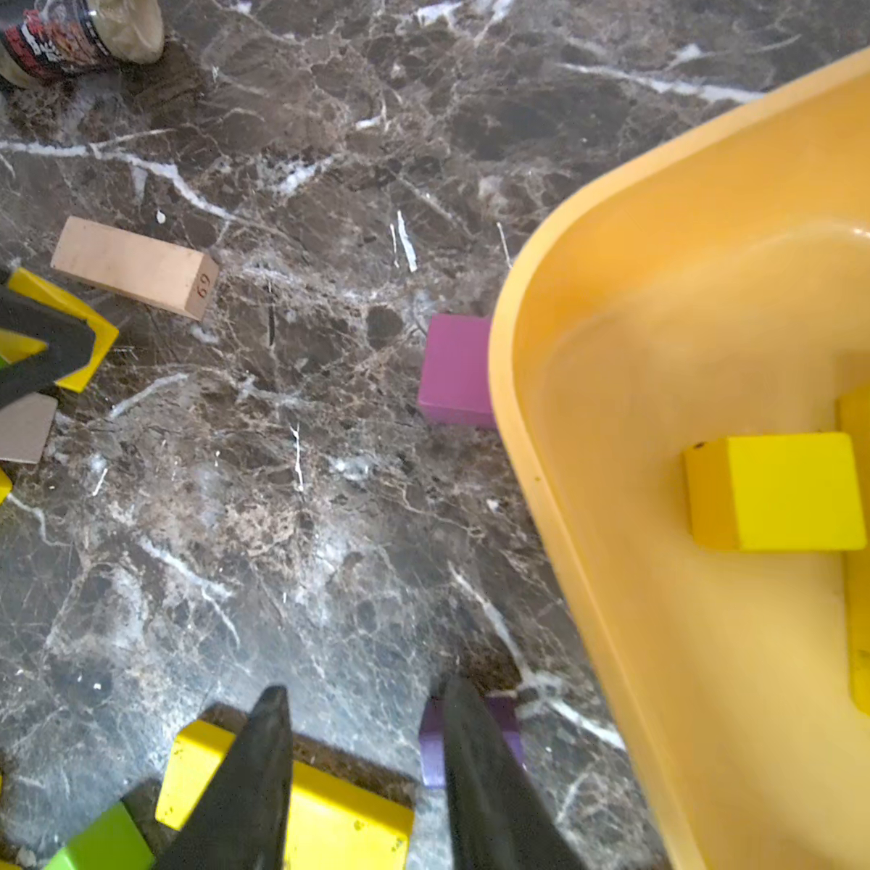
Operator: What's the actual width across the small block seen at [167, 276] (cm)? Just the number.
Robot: 2.6
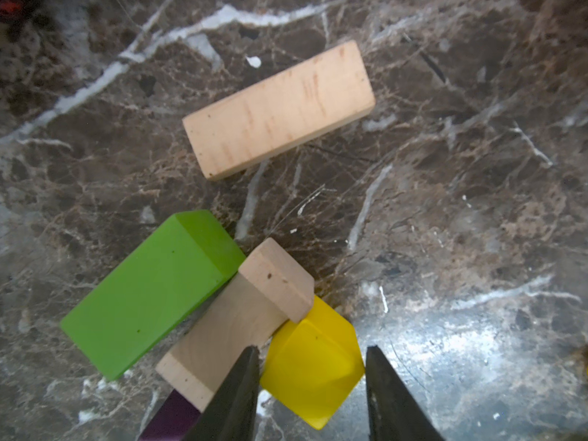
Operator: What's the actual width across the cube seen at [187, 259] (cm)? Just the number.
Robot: 2.9
